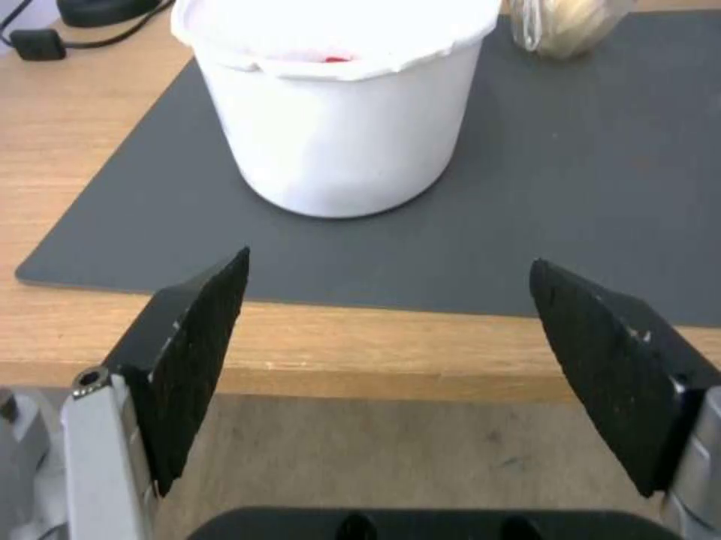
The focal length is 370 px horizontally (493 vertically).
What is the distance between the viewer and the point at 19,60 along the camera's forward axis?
487 millimetres

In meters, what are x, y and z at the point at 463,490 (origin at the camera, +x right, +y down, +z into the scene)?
(0.258, 0.404, 0.882)

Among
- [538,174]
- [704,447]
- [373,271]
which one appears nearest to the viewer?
[704,447]

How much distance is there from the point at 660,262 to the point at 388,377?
0.652ft

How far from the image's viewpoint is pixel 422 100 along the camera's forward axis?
0.709 feet

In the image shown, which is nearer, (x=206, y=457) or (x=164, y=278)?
(x=164, y=278)

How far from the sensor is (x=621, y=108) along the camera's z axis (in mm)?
355

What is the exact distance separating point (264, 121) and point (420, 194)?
12.6 cm

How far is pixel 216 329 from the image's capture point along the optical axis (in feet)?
0.346

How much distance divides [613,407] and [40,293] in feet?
1.026

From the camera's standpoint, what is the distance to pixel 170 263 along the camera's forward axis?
0.249 m

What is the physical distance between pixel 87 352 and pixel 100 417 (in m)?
0.181

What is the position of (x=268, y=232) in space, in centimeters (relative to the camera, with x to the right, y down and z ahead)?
(-6.5, -2.1, 26.4)

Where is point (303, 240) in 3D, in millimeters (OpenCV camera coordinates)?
(-38, -16, 258)

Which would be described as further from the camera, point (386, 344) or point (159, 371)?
point (386, 344)

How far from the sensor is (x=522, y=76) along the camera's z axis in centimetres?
40.1

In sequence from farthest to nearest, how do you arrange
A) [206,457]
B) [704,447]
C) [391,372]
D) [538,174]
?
[206,457]
[538,174]
[391,372]
[704,447]

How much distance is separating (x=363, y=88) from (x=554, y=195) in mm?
177

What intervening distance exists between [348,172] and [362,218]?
0.043 metres

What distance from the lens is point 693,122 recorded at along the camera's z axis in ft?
1.103

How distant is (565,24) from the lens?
364mm

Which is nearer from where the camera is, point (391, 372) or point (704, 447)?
point (704, 447)

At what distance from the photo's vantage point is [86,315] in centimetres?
22.7
